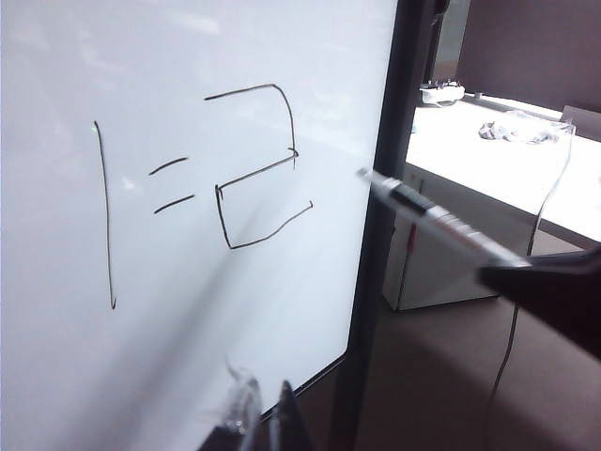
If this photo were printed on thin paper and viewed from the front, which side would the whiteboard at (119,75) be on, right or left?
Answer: Left
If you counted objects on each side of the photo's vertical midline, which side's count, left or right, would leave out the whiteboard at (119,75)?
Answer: Right
